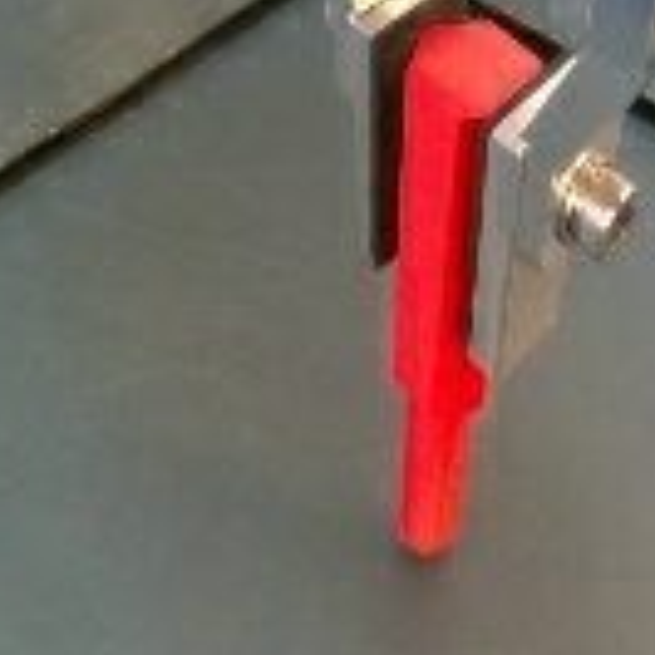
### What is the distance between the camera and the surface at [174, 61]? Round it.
About 0.33 m from the camera.

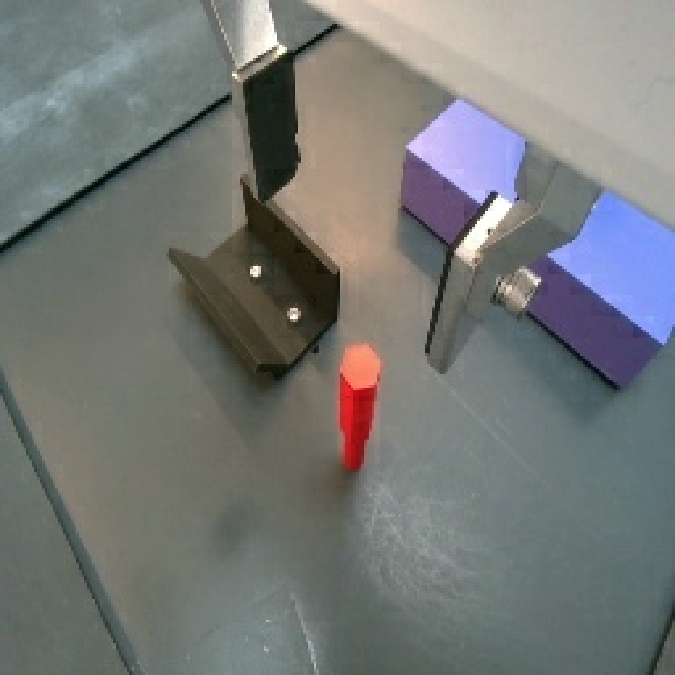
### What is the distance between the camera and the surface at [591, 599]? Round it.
About 0.26 m from the camera.

